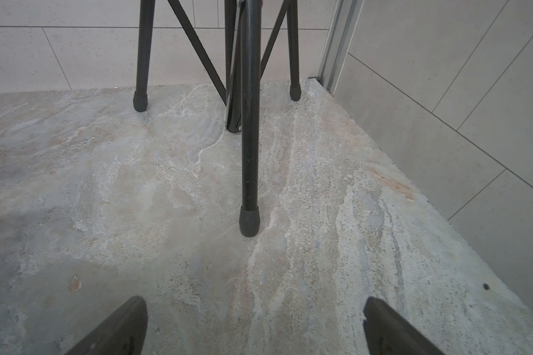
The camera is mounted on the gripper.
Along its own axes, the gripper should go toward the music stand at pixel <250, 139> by 0 cm to the left and 4 cm up.
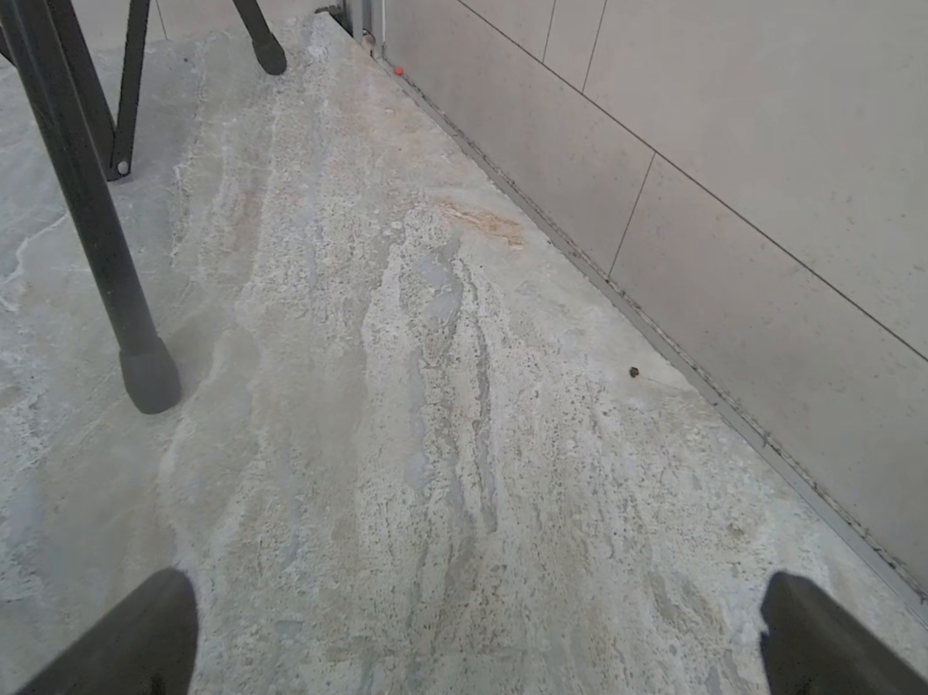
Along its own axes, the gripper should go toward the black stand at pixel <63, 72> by 13 cm to the left and 6 cm up.
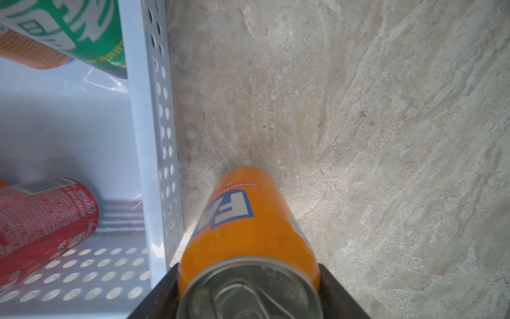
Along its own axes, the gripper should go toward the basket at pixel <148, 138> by 5 cm to the left and 6 cm up.
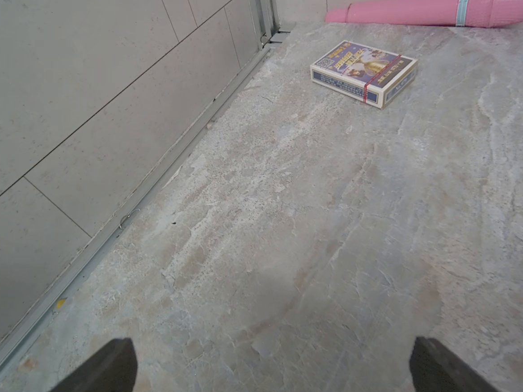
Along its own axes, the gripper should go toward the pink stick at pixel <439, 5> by 19 cm to the right and 10 cm up.
